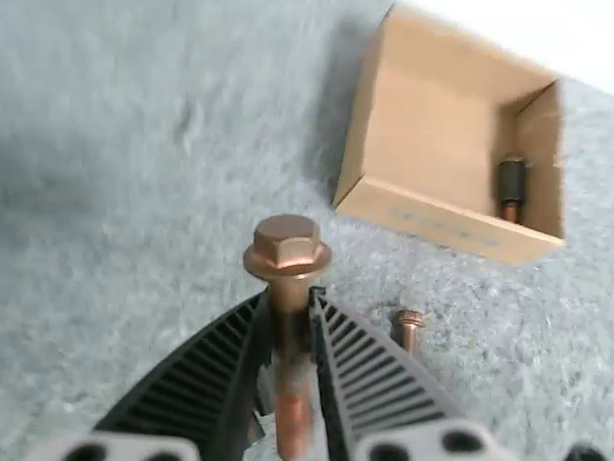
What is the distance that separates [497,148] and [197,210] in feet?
0.81

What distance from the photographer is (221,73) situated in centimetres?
34.1

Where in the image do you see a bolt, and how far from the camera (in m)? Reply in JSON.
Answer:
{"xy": [286, 255], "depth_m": 0.110}

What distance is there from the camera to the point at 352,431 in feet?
0.27

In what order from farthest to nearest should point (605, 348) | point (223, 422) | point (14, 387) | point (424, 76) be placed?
point (424, 76) → point (605, 348) → point (14, 387) → point (223, 422)

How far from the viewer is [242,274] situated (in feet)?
0.96

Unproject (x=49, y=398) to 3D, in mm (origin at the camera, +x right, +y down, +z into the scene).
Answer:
(-137, 89, 246)

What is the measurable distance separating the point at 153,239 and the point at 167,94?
10.7cm

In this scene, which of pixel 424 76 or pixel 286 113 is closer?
pixel 286 113

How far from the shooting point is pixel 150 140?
0.31 m

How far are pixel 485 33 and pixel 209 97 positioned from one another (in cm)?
27.2

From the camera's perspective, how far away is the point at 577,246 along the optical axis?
0.36m

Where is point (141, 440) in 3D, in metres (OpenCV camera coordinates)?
(-0.028, 0.035, 0.078)

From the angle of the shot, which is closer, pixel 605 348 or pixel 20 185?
pixel 20 185

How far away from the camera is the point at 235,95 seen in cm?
33.8

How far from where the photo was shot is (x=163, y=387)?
3.72 inches

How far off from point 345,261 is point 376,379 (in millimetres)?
221

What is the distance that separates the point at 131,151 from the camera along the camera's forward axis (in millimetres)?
304
